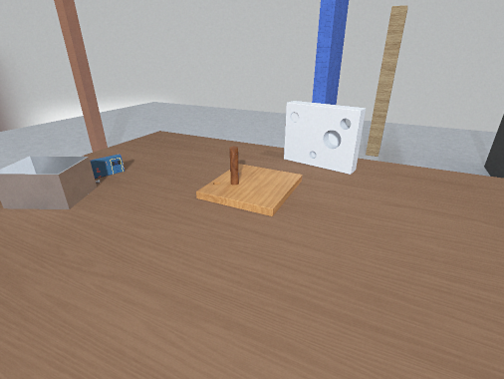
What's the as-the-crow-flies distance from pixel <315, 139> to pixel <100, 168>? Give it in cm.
35 cm.

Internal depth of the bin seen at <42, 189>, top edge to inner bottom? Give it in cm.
5 cm.

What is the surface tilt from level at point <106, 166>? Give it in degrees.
90°.

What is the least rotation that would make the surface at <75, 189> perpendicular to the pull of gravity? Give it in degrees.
90°.

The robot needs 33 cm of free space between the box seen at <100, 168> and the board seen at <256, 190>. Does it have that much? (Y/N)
N.

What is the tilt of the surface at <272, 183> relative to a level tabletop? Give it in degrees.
0°.

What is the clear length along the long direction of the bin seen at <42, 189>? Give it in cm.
8 cm.

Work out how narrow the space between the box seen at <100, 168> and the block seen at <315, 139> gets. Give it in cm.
28 cm.

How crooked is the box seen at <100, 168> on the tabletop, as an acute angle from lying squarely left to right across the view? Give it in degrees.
43°.

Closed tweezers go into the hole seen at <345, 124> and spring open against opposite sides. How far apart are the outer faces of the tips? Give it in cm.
2 cm.

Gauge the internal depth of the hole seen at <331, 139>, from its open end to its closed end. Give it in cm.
2 cm.

